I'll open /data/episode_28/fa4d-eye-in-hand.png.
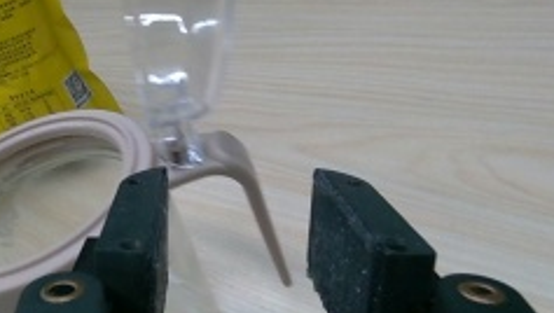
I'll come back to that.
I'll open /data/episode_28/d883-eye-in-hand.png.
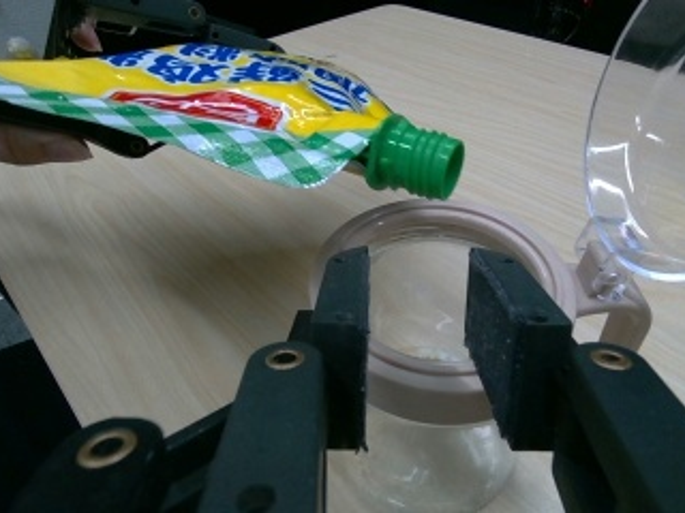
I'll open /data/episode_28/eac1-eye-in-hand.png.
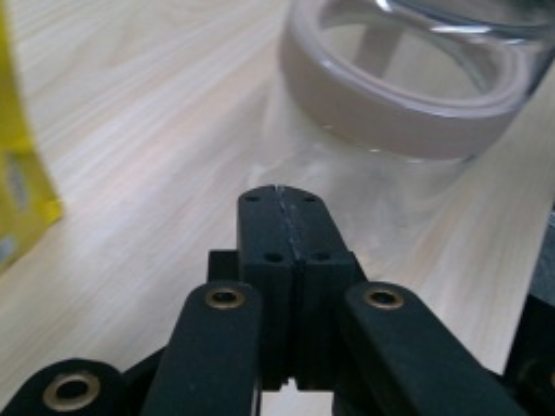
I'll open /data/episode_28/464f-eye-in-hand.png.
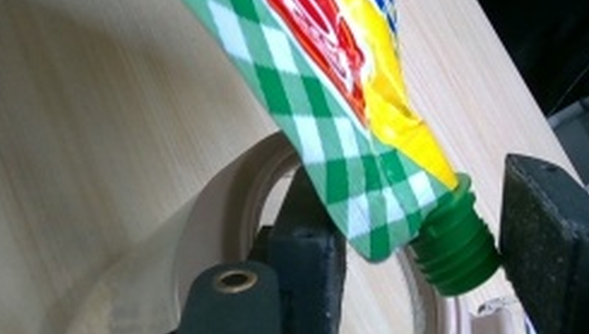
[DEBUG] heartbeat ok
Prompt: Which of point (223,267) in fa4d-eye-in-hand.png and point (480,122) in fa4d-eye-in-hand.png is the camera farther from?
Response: That would be point (480,122) in fa4d-eye-in-hand.png.

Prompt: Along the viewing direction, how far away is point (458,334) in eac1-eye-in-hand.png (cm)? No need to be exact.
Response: I'd estimate 20cm.

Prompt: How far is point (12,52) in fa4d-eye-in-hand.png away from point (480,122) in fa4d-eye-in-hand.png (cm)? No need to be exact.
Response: Roughly 24cm in a straight line.

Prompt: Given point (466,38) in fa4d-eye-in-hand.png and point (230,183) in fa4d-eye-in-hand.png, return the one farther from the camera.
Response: The farther one is point (466,38) in fa4d-eye-in-hand.png.

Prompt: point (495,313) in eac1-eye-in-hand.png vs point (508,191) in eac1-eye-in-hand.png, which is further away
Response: I'd go with point (508,191) in eac1-eye-in-hand.png.

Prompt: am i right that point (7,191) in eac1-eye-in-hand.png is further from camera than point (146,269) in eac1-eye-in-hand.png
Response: no

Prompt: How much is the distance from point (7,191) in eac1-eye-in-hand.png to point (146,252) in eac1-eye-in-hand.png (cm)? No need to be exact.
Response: That's roughly 6cm.

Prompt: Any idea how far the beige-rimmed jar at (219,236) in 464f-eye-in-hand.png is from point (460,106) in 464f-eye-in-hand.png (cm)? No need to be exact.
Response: 37cm

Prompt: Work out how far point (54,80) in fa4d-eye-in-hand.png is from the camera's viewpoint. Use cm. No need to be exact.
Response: Estimated at 26cm.

